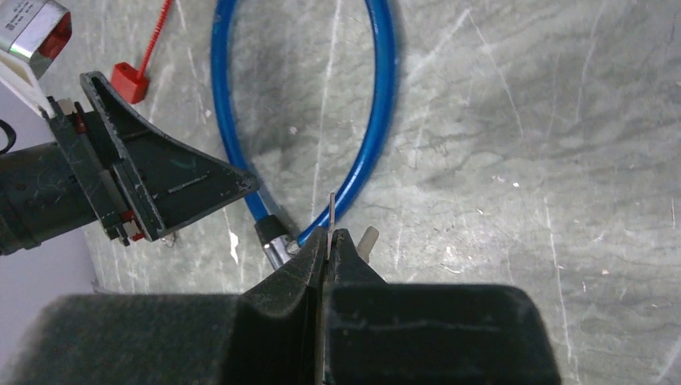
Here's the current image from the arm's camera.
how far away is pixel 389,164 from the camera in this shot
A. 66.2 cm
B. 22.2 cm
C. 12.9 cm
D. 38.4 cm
B
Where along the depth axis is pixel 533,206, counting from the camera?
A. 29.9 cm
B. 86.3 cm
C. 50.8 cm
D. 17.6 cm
D
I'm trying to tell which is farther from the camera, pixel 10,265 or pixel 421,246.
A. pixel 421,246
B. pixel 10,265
B
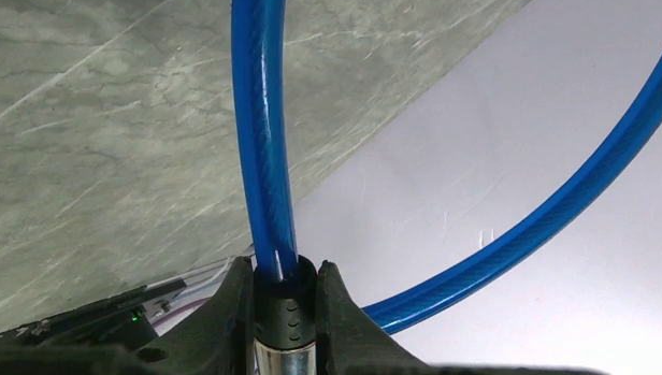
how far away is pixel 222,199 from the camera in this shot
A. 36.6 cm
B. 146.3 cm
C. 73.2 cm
A
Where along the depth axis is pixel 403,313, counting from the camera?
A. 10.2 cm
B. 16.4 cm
B
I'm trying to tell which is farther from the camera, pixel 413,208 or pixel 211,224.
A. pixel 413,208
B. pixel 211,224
A
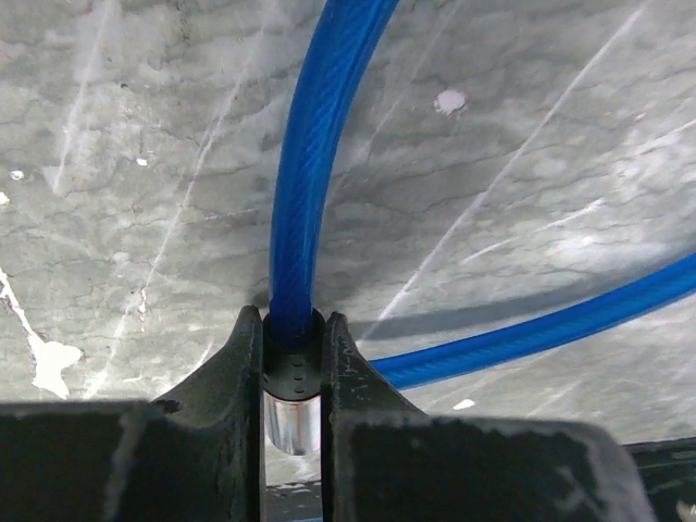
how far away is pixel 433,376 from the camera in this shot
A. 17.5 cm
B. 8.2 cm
A
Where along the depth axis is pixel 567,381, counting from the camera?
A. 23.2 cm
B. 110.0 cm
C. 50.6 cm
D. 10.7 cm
A
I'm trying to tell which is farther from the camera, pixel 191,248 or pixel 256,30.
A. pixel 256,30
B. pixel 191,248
B
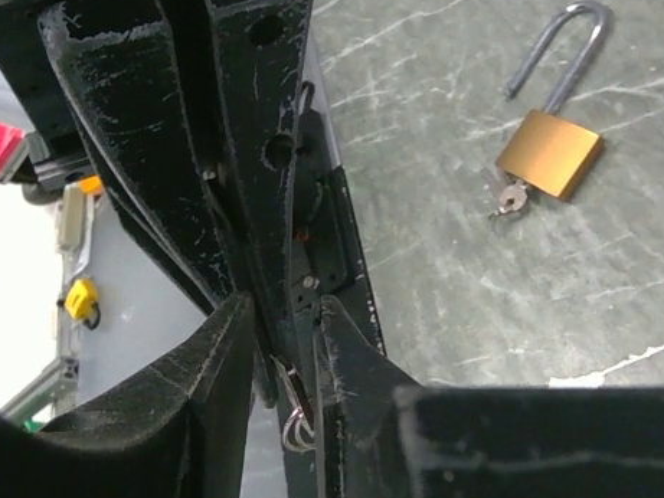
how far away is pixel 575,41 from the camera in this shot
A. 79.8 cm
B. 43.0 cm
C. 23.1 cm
B
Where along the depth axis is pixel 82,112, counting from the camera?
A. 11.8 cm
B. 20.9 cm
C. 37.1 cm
A
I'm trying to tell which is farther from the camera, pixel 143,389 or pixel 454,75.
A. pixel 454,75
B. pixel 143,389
A
